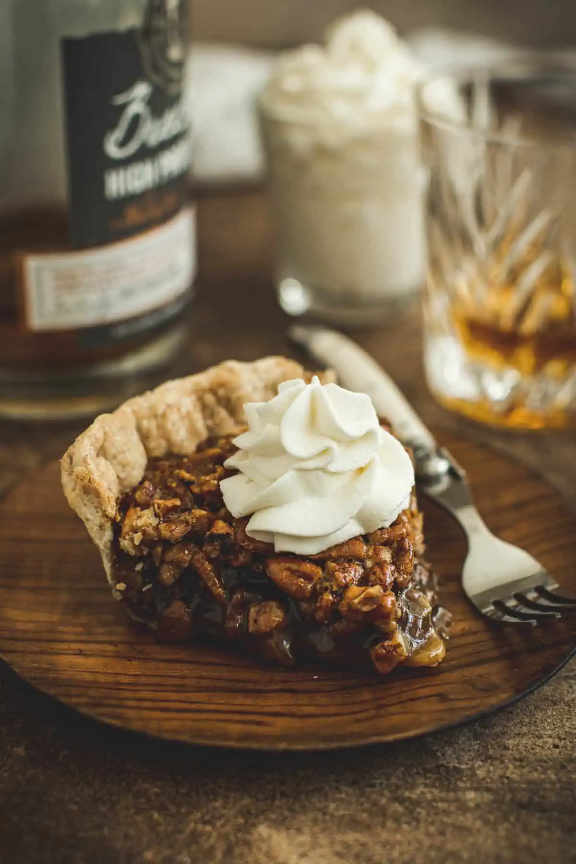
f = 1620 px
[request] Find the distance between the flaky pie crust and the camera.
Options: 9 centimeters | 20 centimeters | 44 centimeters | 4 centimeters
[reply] 44 centimeters
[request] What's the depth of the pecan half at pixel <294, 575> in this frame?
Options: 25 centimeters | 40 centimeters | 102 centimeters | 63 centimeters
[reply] 40 centimeters
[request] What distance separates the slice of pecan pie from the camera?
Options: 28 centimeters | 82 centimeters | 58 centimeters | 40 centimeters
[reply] 40 centimeters
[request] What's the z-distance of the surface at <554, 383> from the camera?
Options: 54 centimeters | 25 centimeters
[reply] 54 centimeters
